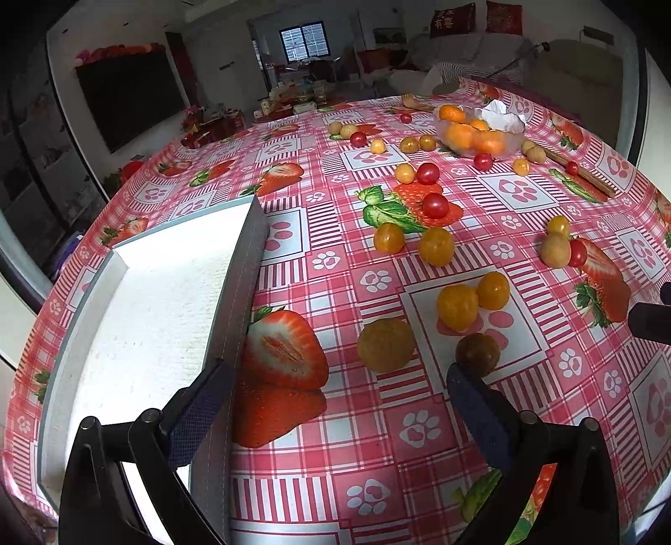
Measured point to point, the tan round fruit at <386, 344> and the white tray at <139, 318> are 0.208 metres apart.
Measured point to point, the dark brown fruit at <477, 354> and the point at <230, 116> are 4.160 metres apart.
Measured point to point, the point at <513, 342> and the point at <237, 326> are 0.158 metres apart.
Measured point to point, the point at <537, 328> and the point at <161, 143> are 3.401 metres apart.
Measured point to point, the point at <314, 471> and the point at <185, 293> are 0.164 metres apart.
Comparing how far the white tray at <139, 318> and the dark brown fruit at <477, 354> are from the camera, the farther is the white tray.
